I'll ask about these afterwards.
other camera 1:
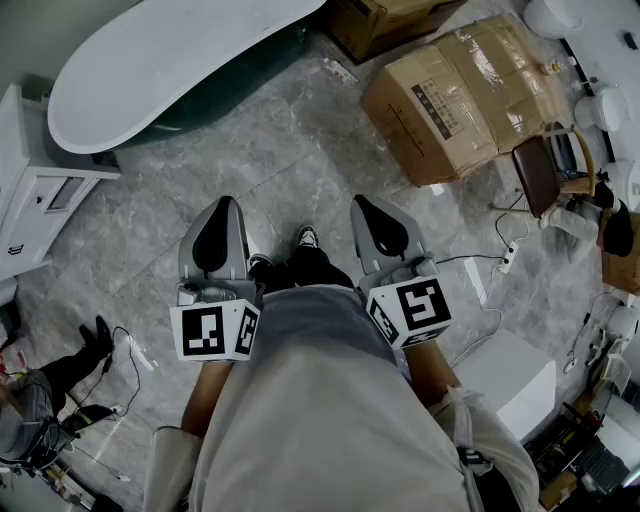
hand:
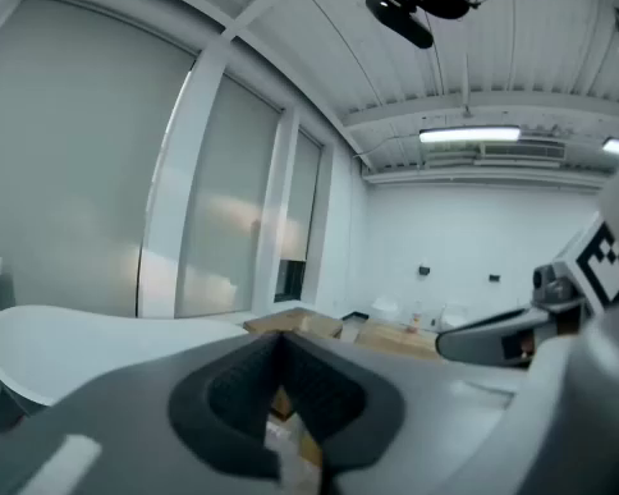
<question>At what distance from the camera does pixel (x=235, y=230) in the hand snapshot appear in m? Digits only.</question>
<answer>1.61</answer>
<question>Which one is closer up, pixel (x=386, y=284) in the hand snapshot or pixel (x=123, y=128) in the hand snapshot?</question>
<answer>pixel (x=123, y=128) in the hand snapshot</answer>
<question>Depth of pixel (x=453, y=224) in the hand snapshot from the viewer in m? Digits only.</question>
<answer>3.10</answer>
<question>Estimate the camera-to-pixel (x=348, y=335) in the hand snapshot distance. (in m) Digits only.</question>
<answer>2.60</answer>
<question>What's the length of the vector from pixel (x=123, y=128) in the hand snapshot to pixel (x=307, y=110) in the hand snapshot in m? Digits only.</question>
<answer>1.92</answer>
